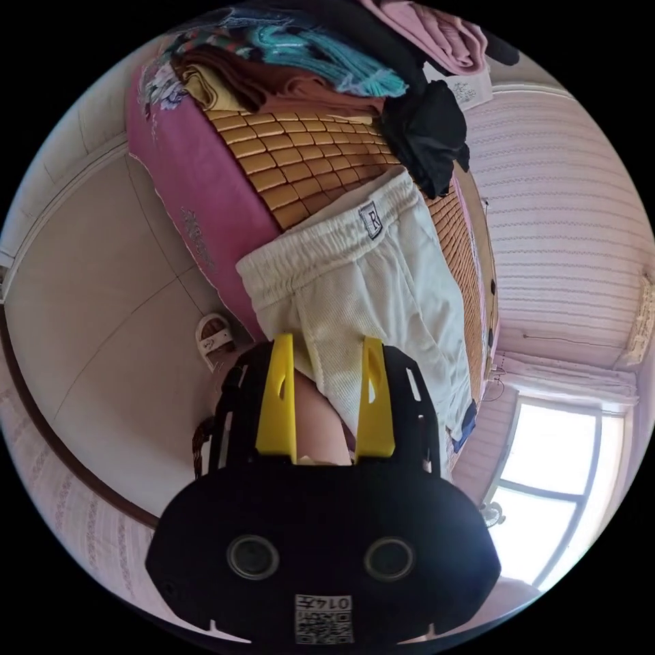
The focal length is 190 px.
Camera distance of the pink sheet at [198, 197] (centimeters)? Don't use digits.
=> Twelve centimetres
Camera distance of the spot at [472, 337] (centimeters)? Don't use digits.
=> Sixty-two centimetres
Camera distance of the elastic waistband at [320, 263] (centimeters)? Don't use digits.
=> Fifteen centimetres
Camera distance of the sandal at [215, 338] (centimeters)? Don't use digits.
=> Forty-four centimetres
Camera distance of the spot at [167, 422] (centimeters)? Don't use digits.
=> Thirty-nine centimetres
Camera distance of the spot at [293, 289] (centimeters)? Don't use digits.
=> Fourteen centimetres
